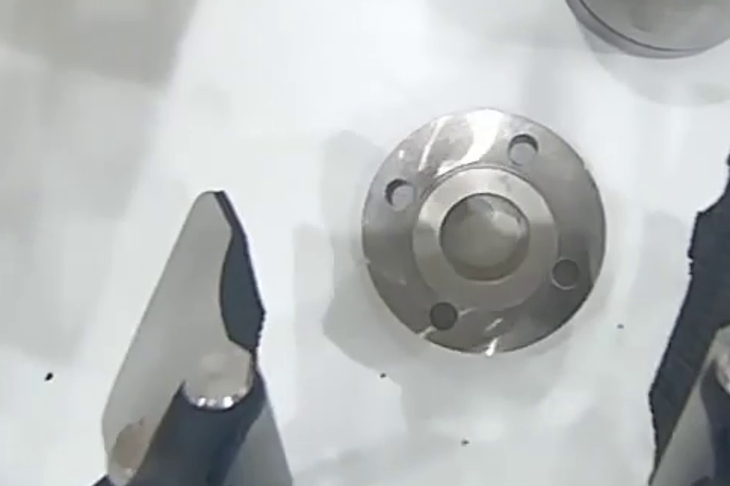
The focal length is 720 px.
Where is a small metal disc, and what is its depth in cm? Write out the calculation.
Position in the image: (482, 212)
Opposite edges: (483, 110), (483, 352)
Apparent size = 352 - 110 = 242 px
Physical size ≈ 5.7 cm
Distance = focal length · physical size / apparent size = 720 · 5.7 / 242 = 17.0 cm
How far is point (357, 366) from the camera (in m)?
0.176
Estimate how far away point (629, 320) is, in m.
0.174
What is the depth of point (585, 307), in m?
0.174
